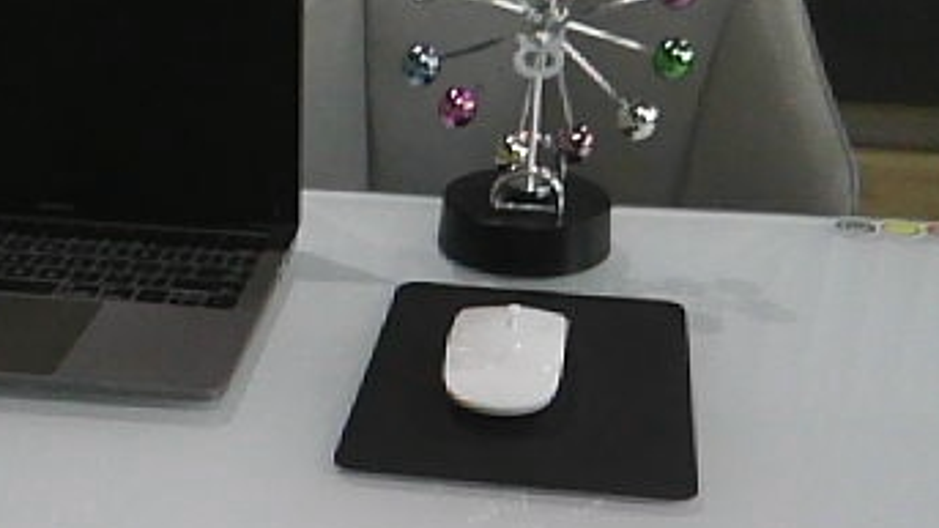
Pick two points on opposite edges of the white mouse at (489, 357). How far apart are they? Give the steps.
Physical span: about 5.6 cm
Opposite edges: (448, 352), (562, 366)
Span in the image = sqrt((562 - 448)^2 + (366 - 352)^2) = 115 px
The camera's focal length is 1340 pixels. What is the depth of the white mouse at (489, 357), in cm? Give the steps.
Depth = focal length * physical span / span in the image = 1340 * 5.6 / 115 = 65.3 cm
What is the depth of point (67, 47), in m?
0.803
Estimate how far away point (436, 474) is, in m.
0.603
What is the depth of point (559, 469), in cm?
60.9
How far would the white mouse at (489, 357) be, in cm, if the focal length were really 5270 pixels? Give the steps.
Depth = focal length * physical span / span in the image = 5270 * 5.6 / 115 = 256.6 cm
